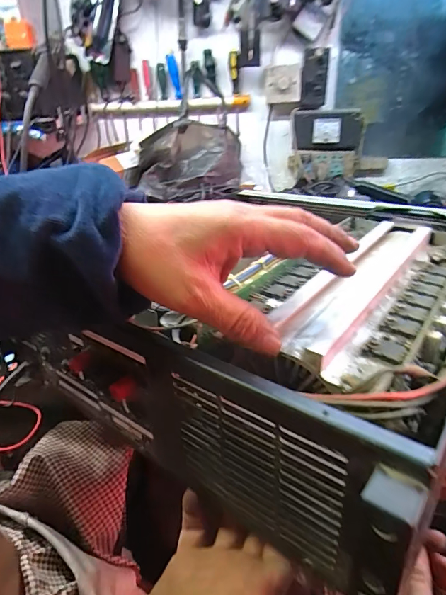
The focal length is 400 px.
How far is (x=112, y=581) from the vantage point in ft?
1.348

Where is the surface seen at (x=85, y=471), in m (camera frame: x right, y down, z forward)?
(-0.167, 0.211, 0.481)

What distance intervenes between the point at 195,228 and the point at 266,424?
0.411 ft

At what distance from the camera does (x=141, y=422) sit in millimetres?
337

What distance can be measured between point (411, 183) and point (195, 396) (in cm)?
111.6

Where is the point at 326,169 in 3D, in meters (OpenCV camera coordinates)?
(0.290, -0.360, 1.118)

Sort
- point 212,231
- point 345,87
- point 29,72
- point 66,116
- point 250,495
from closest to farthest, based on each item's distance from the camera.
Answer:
point 212,231, point 250,495, point 29,72, point 66,116, point 345,87

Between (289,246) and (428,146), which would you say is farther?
(428,146)

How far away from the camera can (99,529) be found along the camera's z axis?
461 mm

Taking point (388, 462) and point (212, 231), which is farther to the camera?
point (212, 231)

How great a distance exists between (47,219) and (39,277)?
3.5cm

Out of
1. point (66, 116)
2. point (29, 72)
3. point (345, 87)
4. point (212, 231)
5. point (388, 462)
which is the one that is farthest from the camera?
point (345, 87)

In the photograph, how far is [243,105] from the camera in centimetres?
115.9

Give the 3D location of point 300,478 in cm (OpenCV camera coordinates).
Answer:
(4.6, 10.7, 23.4)

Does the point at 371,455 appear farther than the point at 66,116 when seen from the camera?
No

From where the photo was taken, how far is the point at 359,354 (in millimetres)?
285

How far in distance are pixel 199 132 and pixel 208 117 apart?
9.3cm

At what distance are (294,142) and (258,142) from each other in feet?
0.373

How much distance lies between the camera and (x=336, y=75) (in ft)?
3.423

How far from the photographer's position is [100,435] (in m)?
0.523

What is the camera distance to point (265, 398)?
0.228 meters

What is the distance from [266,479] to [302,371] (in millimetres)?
73

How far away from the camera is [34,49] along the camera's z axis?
0.878 metres
